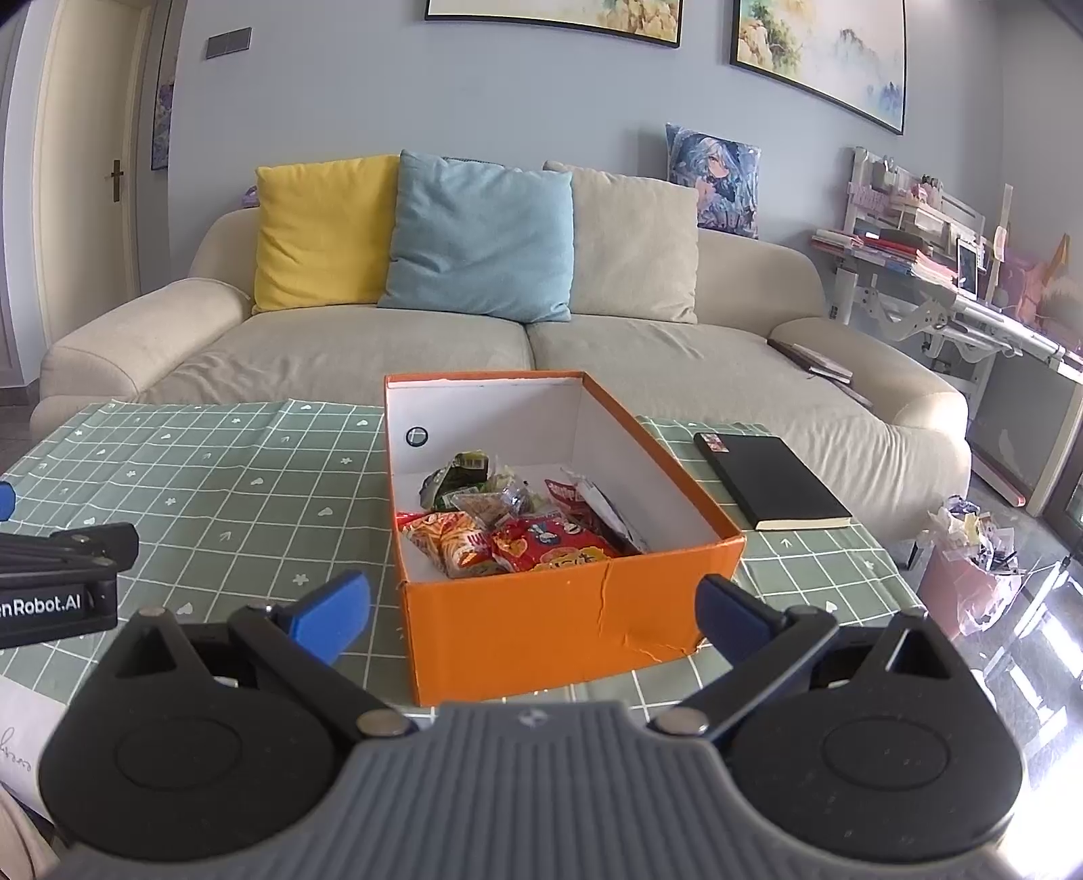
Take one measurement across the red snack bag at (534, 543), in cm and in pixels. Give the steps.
Actual size ≈ 8.3 cm
Opposite edges: (493, 548), (598, 536)
Size in pixels = √((598 − 493)² + (548 − 536)²) = 106 px
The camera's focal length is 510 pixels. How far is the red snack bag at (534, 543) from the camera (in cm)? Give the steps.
Distance from the camera = focal length × actual size ÷ size in pixels = 510 × 8.3 ÷ 106 = 39.9 cm
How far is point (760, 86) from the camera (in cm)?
121.9
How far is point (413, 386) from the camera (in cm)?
47.4
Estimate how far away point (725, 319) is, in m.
1.339
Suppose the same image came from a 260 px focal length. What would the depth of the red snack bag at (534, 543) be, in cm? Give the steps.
Distance from the camera = focal length × actual size ÷ size in pixels = 260 × 8.3 ÷ 106 = 20.4 cm
